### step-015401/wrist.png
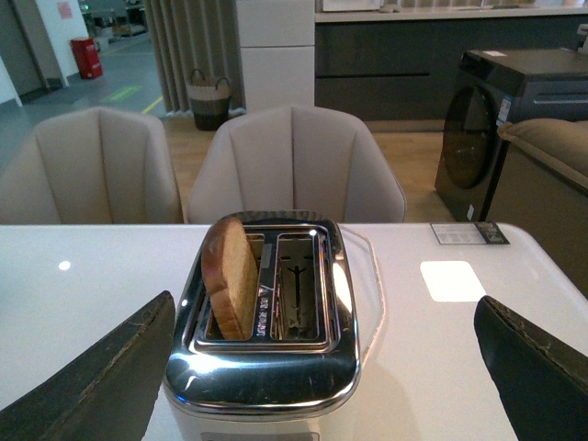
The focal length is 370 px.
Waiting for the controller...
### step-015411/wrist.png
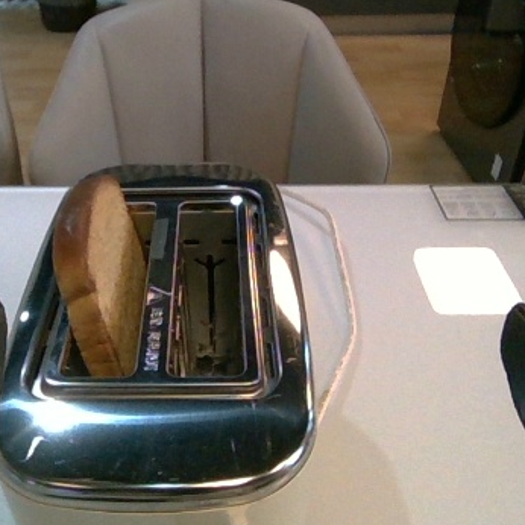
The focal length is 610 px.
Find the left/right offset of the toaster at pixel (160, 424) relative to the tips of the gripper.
left by 2.7cm
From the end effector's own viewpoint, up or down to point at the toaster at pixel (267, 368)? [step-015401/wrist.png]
down
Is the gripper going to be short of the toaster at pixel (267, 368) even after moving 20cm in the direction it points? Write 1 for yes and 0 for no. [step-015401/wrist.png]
0
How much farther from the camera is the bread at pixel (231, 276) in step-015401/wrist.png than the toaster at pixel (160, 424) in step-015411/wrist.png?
5.3cm
